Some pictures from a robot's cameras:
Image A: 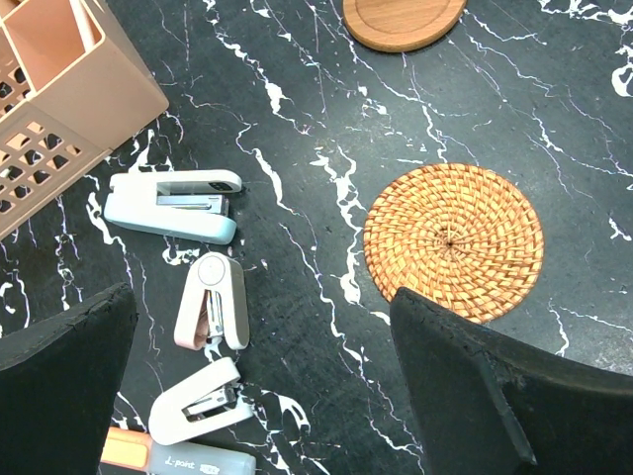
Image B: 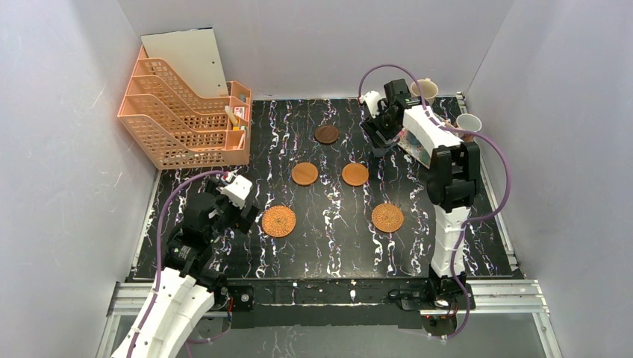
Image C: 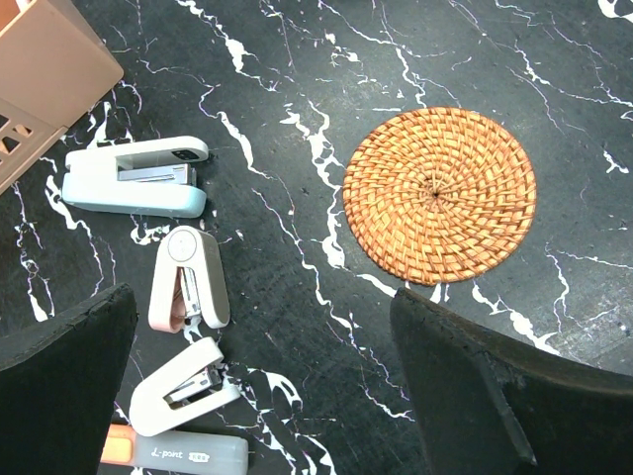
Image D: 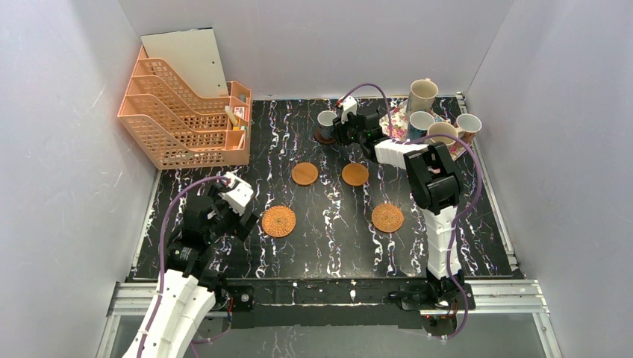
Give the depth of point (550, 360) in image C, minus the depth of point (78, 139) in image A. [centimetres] -22.7 cm
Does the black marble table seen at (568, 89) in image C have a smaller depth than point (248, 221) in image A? yes
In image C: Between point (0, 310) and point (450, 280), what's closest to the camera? point (450, 280)
